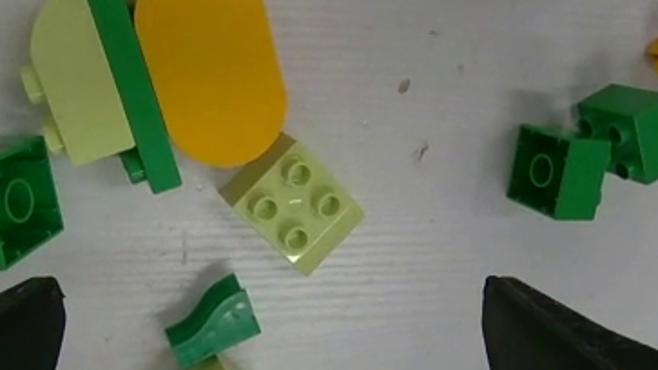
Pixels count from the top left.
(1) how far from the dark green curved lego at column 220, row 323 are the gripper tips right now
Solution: 10.7 cm
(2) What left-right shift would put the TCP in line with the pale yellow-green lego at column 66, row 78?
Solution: left 5.7 cm
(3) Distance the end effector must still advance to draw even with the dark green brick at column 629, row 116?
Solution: 11.7 cm
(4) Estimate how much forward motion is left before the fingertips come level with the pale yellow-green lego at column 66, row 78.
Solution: 7.1 cm
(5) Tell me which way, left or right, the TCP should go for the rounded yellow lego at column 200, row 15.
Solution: left
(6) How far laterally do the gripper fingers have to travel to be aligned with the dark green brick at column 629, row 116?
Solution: right 13.4 cm
